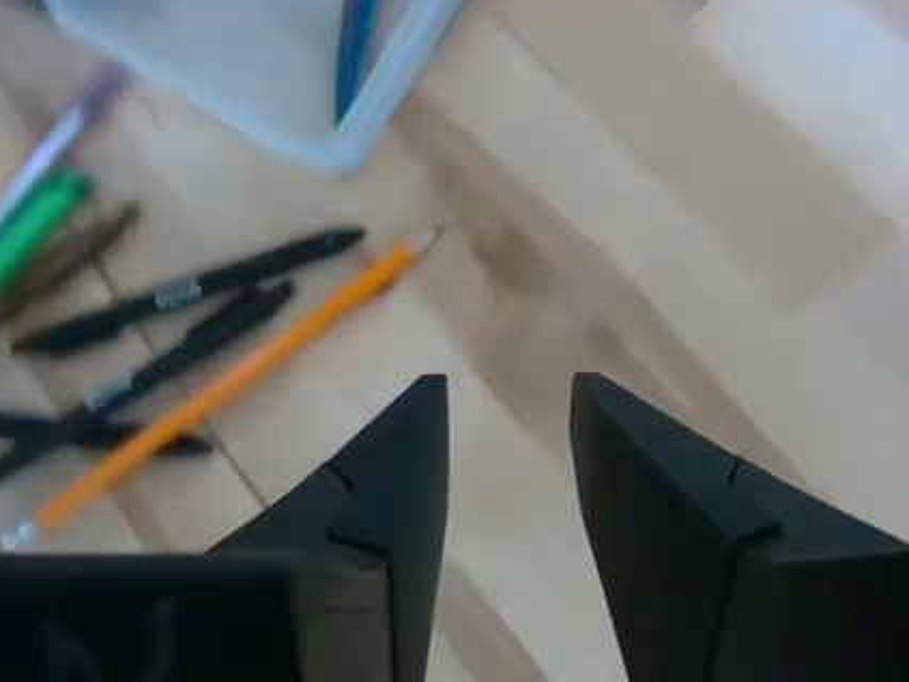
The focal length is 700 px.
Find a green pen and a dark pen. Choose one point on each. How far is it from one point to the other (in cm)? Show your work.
Green pen: at (63, 190), depth ≈ 27.1 cm
Dark pen: at (188, 291), depth ≈ 25.4 cm
Difference across the image ≈ 6.8 cm
Depth difference = 27.1 - 25.4 = 1.7 cm
Total distance = √(difference across the image² + depth difference²) = √(6.8² + 1.7²) = 7.0 cm
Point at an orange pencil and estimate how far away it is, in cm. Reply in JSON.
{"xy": [387, 270], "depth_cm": 24.4}
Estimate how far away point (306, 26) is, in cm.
26.8
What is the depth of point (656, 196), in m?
0.235
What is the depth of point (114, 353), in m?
0.264
